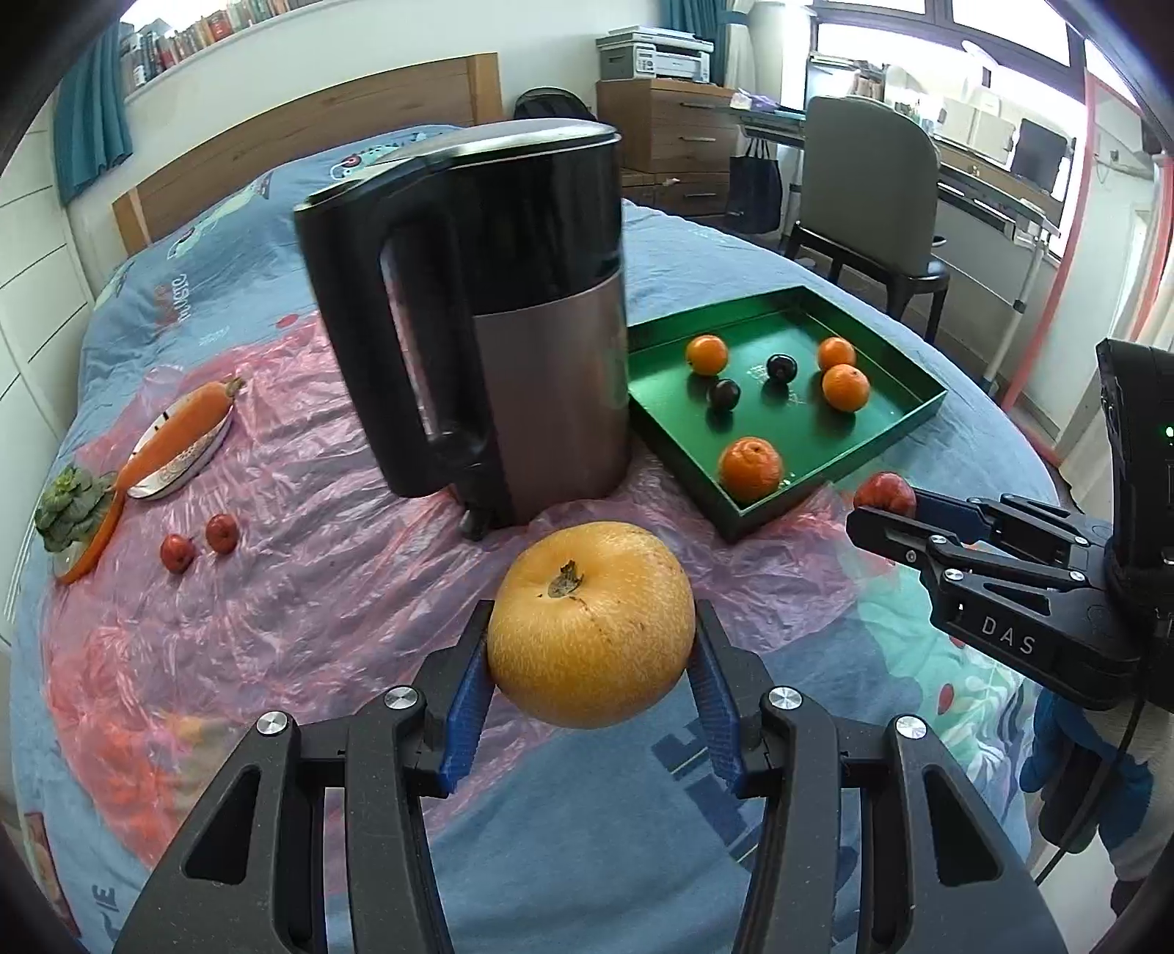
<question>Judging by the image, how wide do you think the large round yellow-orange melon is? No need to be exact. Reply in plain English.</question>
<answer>Around 5 centimeters, I'd say.</answer>
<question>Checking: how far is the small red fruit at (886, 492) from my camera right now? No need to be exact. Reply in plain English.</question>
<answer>Approximately 17 centimeters.</answer>
